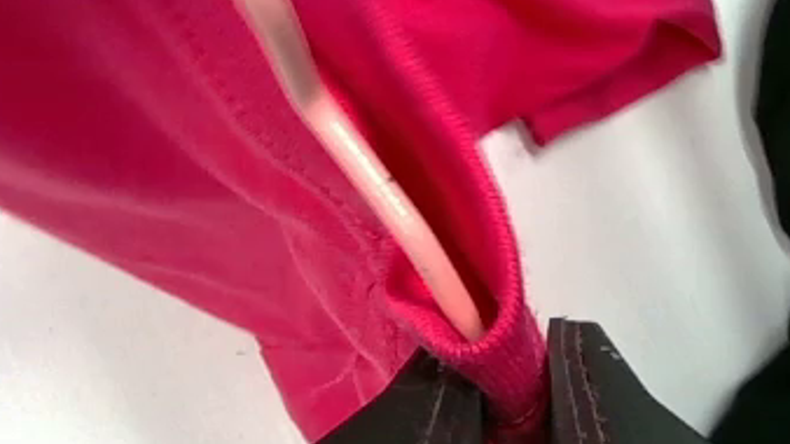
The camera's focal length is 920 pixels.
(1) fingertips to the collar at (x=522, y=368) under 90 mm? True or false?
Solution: True.
